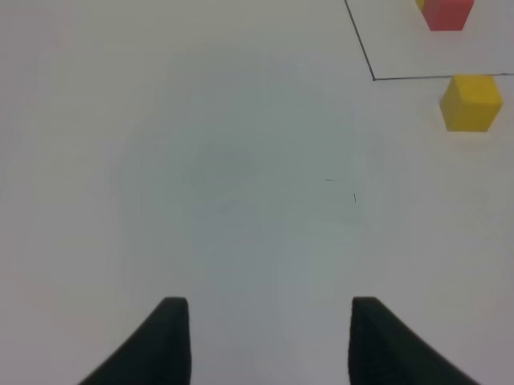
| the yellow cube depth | 38.6 centimeters. |
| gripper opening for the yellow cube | 5.0 centimeters. |
